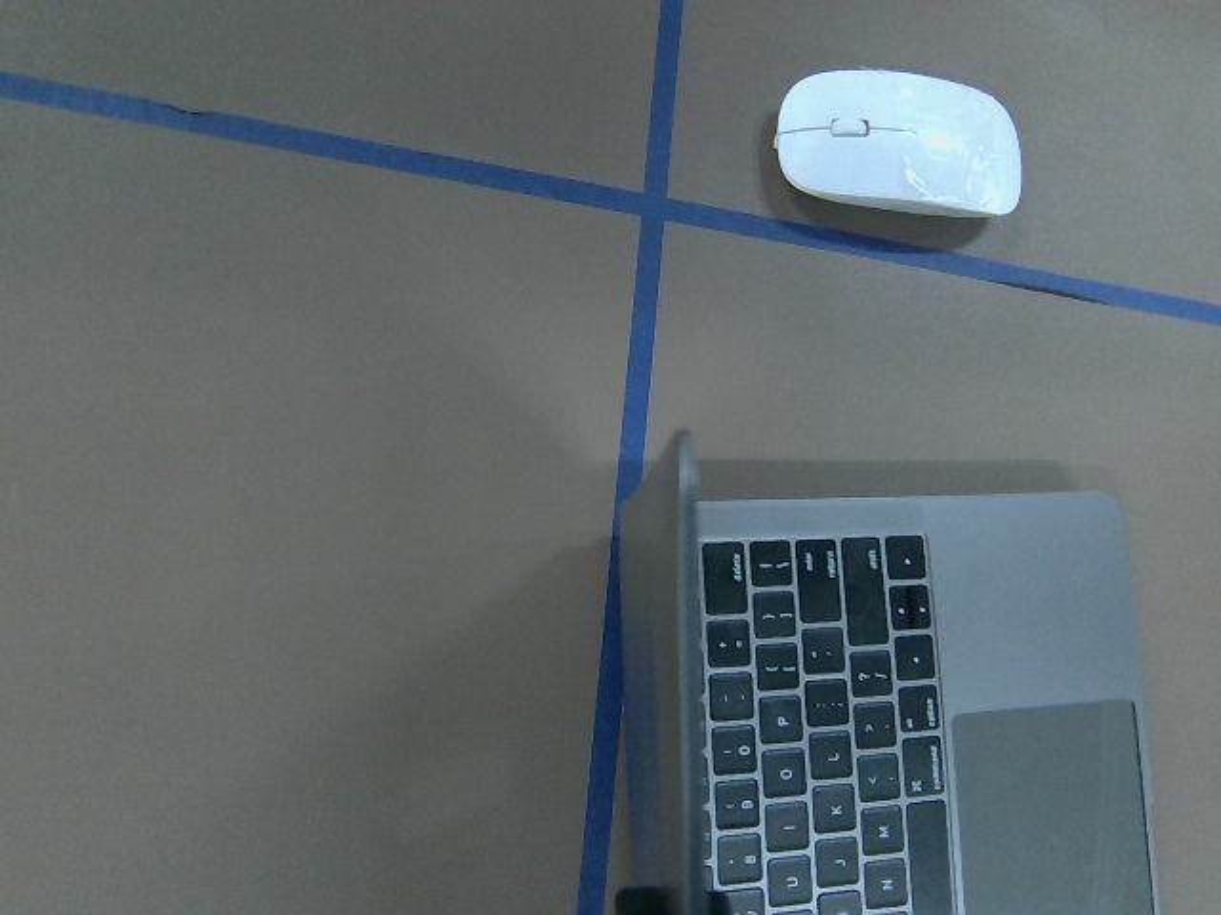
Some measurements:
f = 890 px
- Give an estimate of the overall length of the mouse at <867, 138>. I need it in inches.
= 4.2
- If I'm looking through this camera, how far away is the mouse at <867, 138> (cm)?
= 36.6
